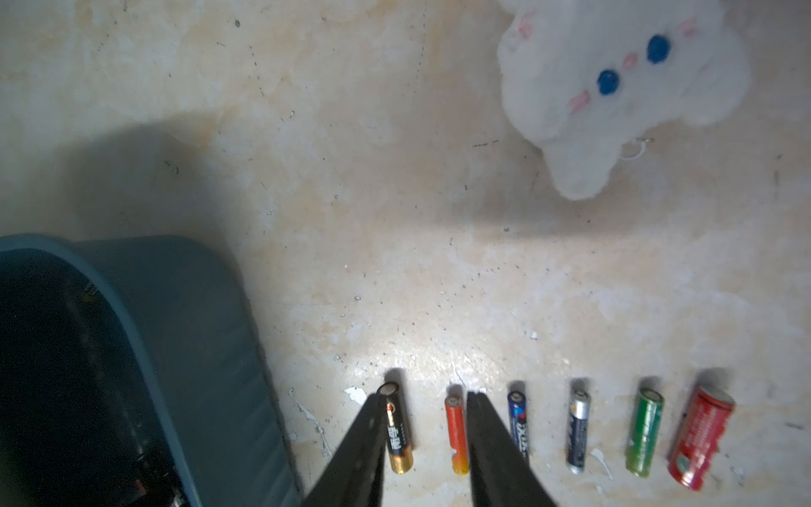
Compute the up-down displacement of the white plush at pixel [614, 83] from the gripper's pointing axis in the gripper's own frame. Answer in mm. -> Go 92mm up.
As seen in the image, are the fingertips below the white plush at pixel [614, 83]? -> Yes.
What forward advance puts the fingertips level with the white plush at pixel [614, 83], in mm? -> 45mm along the approach axis.
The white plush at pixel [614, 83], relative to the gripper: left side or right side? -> Right, I think.
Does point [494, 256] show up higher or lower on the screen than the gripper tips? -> Point [494, 256] is higher in the camera image.
